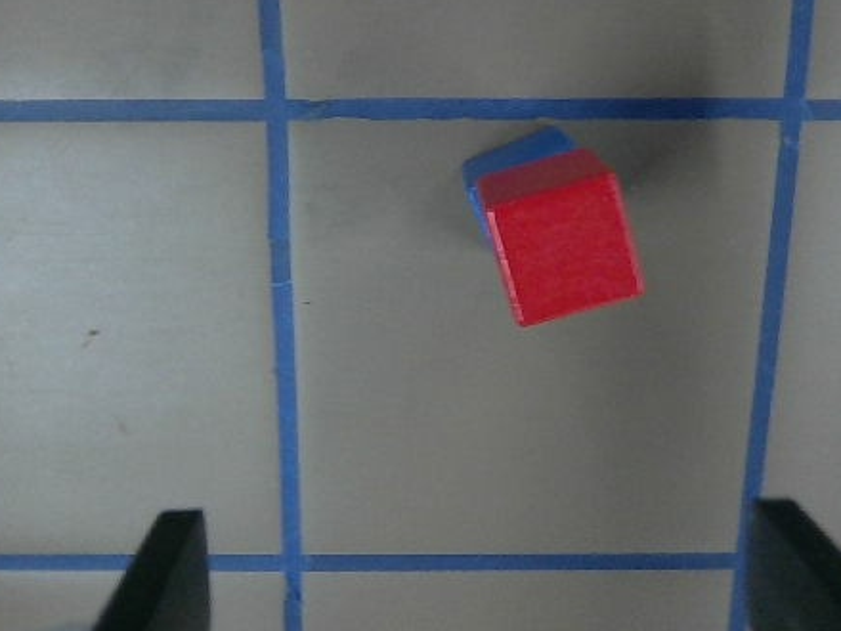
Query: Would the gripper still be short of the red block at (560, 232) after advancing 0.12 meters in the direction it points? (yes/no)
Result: yes
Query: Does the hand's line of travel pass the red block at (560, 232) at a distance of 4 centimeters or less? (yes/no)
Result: no
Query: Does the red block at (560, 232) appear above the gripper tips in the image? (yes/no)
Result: yes
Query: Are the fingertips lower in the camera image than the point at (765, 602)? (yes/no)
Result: no
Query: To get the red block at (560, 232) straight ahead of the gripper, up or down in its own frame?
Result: up
